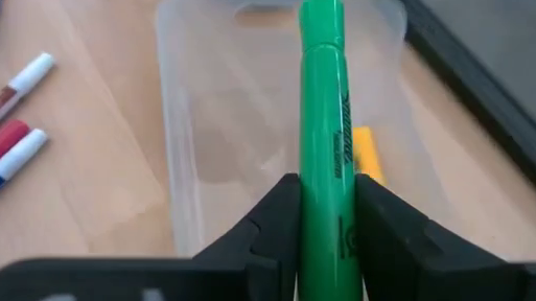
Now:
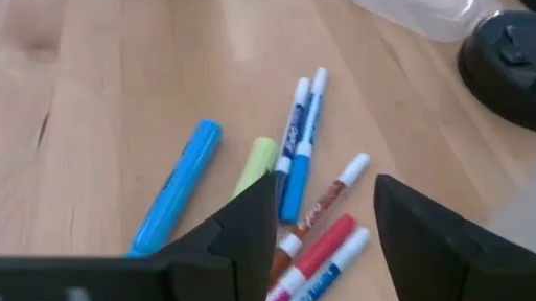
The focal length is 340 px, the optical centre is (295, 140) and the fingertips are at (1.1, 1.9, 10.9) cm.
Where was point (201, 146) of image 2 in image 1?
out of view
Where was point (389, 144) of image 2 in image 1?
[86, 41]
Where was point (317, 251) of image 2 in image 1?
out of view
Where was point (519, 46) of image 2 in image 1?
out of view
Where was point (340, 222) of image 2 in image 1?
[7, 129]
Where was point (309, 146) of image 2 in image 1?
out of view
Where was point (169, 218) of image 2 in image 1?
out of view
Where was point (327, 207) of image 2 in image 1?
out of view
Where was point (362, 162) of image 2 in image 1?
[43, 64]
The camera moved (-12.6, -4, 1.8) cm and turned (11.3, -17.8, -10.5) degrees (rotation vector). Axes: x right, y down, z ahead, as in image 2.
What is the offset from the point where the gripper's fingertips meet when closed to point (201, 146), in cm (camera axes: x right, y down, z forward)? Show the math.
In image 1: out of view, so can't triangulate
Depth ≈ 22.8 cm
Right of the camera = (x − centre x) × depth / focal length = (201 − 295) × 22.8 / 340 = -6.3 cm
Down from the camera = (y − centre y) × depth / focal length = (146 − 140) × 22.8 / 340 = 0.4 cm
From the fingertips = (right, down, depth) − fingertips = (-6.3, 0.4, 22.8) − (1.1, 1.9, 10.9) = (-7.4, -1.5, 11.9) cm
Between the fingers? no
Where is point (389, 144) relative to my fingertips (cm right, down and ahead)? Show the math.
In image 1: (86, 41)
Lens distortion: small
With the camera's turn undone = (86, 41) rotated by (-11.3, 17.8, 10.5) degrees = (228, 96)
Shift in x = 228 − 389 = -161 px
Pixels from centre = 228 − 295 = -67 px
Depth = (focal length × move right − pixels from centre × move ahead) / shift = (340 × (-12.6) − (-67) × 1.8) / (-161) = (-4284 − (-120.6)) / (-161) = -4163.4 / (-161) = 25.9 cm
Right of the camera = (x − centre x) × depth / focal length = (389 − 295) × 25.9 / 340 = 7.2 cm
Down from the camera = (y − centre y) × depth / focal length = (144 − 140) × 25.9 / 340 = 0.3 cm
From the fingertips = (right, down, depth) − fingertips = (7.2, 0.3, 25.9) − (1.1, 1.9, 10.9) = (6.1, -1.6, 15.0) cm
Between the fingers? no
